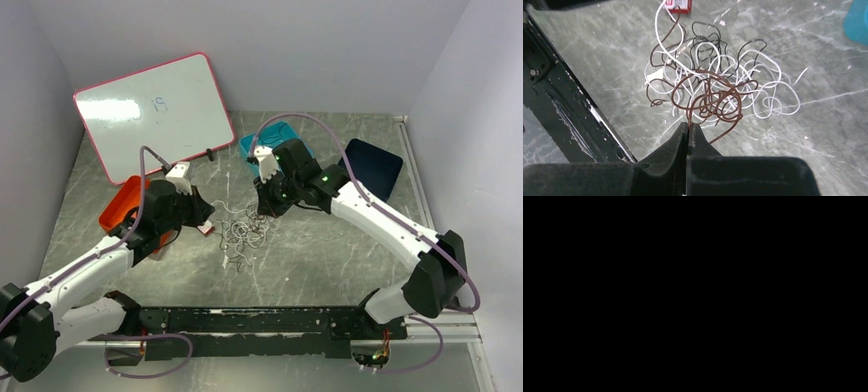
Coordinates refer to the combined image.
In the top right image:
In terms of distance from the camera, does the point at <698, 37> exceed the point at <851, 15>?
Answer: yes
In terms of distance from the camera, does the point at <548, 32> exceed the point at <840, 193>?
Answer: yes
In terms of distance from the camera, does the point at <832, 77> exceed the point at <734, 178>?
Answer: yes
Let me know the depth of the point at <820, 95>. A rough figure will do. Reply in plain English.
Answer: 0.28 metres or so.
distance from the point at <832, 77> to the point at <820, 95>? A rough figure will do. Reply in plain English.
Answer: Looks like 0.03 metres.
